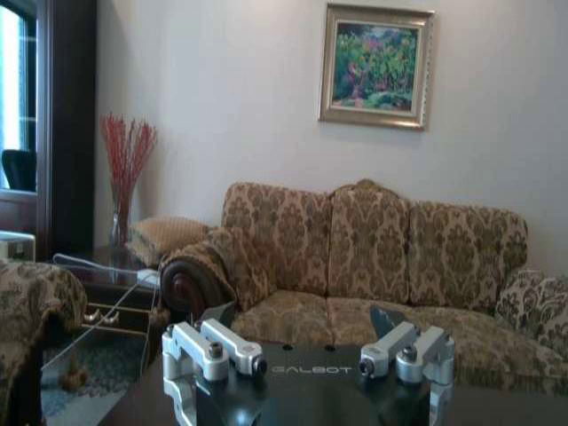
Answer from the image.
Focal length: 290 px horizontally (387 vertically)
depth at the sofa @ x=373, y=257: 1.89 metres
distant one of the spot at x=300, y=276, the spot at x=170, y=113: the spot at x=170, y=113
relative depth the spot at x=110, y=53 wrt the spot at x=10, y=402: 1.48 metres
the spot at x=499, y=372 depth: 1.25 metres
camera-to-spot at x=397, y=285 distance: 1.86 metres
